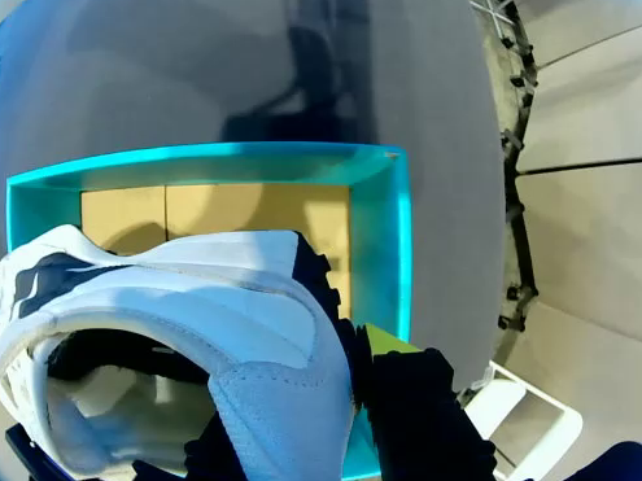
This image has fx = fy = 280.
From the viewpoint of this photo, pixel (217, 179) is 25.7 centimetres away.
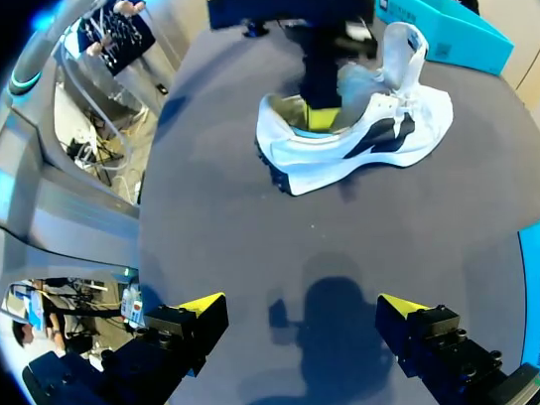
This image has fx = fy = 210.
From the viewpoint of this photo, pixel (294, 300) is 22.5 centimetres away.
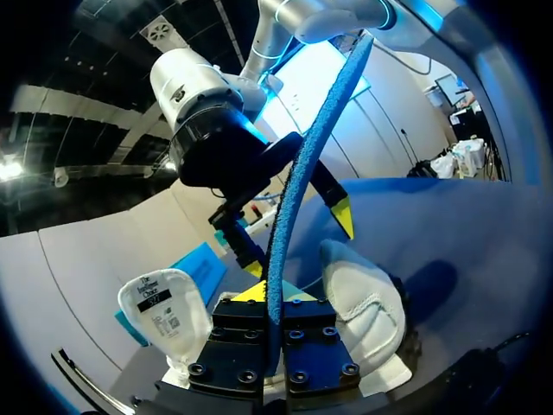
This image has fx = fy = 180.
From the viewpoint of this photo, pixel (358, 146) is 191.4 centimetres away.
